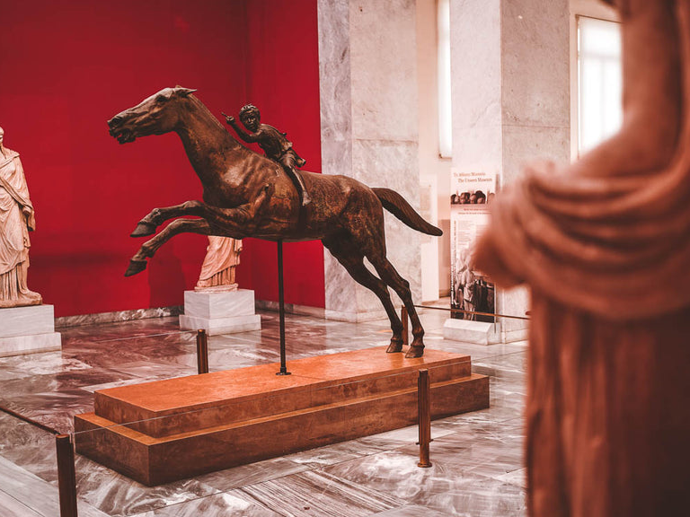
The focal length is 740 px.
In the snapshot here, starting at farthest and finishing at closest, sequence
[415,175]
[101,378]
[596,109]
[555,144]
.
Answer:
1. [596,109]
2. [415,175]
3. [555,144]
4. [101,378]

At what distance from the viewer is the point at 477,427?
5566 millimetres

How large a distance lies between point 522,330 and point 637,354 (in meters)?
8.45

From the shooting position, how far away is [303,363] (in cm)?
610

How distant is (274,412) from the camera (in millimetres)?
5141

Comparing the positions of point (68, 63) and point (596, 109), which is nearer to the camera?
point (68, 63)

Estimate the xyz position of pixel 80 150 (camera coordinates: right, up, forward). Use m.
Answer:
(-4.41, 1.81, 12.69)

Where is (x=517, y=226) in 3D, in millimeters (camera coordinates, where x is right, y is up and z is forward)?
(300, 55, 1272)

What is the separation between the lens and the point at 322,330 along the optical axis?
11143mm

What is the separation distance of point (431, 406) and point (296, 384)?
47.7 inches

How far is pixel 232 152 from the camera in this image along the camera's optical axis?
5333mm

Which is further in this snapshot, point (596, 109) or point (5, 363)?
point (596, 109)

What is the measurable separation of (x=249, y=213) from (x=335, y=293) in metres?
7.19

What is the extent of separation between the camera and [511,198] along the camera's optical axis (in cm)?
129

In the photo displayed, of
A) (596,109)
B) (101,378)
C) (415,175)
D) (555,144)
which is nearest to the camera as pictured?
(101,378)

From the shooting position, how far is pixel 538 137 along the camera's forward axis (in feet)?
30.8

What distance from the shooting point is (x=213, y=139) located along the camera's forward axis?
5282 mm

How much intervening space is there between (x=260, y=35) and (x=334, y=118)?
3.33m

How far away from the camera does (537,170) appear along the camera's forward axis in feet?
4.20

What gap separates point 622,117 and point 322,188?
458 centimetres

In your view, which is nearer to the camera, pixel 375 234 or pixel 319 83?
pixel 375 234

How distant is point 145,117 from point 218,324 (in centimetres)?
637

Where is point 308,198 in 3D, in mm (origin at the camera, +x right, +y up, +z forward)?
(-268, 444, 5539)
